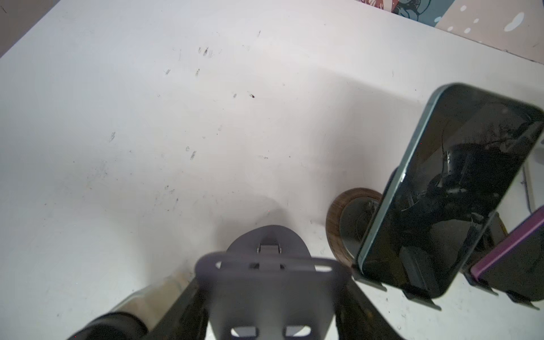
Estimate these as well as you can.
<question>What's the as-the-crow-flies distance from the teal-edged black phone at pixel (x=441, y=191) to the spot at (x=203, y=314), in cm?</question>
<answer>Estimated: 16.4 centimetres.</answer>
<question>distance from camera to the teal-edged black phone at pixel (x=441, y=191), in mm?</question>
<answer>Looks like 136 millimetres.</answer>
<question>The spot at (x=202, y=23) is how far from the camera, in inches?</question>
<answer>I'd say 11.8 inches.</answer>
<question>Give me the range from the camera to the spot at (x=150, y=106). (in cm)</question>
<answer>Close to 24.7 centimetres.</answer>
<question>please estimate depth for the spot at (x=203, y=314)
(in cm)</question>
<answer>Looks like 7.2 centimetres.</answer>
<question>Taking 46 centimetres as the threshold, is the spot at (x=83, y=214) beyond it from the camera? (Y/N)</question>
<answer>N</answer>
